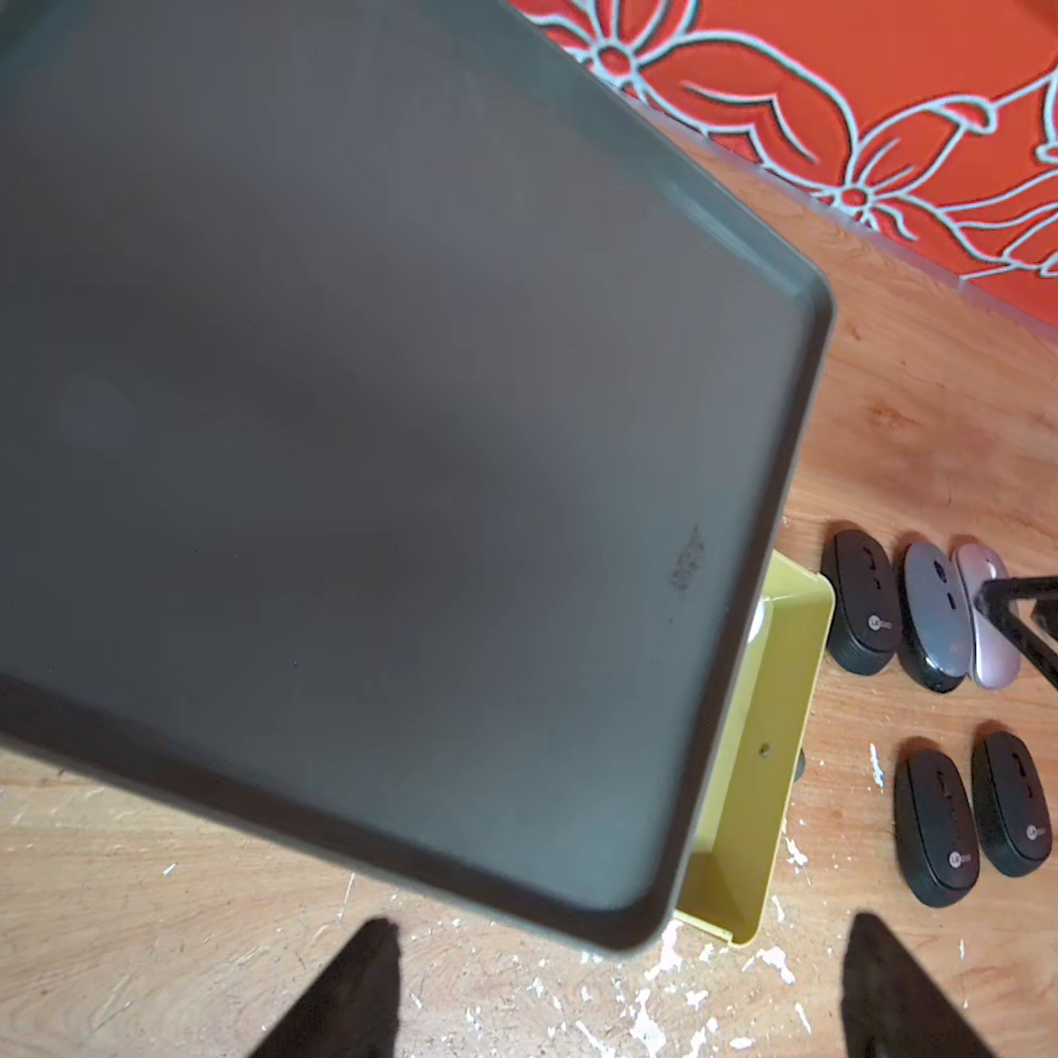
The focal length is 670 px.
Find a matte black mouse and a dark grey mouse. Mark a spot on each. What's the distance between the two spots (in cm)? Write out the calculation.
Matte black mouse: pixel (863, 632), depth: about 46.1 cm
Dark grey mouse: pixel (936, 640), depth: about 49.5 cm
Offset across the image: about 6.8 cm
Depth offset = 49.5 - 46.1 = 3.4 cm
Distance = sqrt(offset across the image^2 + depth offset^2) = sqrt(6.8^2 + 3.4^2) = 7.6 cm
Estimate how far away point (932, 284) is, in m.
0.609
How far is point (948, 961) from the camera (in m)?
0.473
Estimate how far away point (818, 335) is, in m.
0.217
